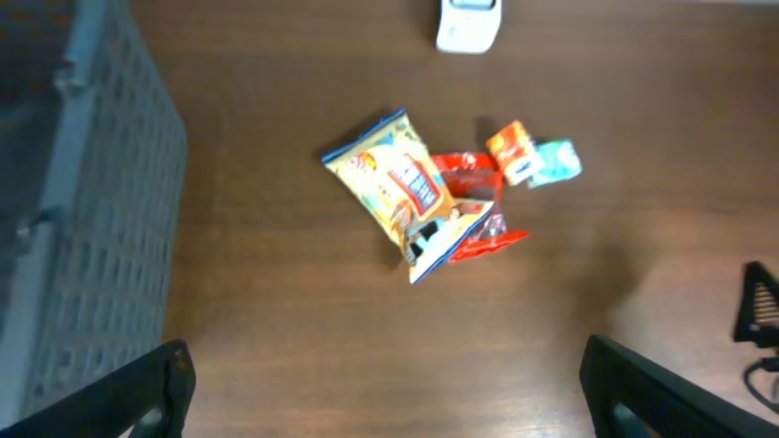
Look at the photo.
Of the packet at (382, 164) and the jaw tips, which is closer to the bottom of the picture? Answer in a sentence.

The jaw tips are nearer the bottom of the picture than the packet at (382, 164).

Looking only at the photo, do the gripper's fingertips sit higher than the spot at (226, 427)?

Yes.

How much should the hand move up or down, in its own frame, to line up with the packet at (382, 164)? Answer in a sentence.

For the arm to point straight at the packet at (382, 164), its up/down shift in the end effector's frame is 8.9 centimeters down.

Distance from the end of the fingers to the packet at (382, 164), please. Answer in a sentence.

The distance separating the packet at (382, 164) from the fingertips is 43.1 centimeters.

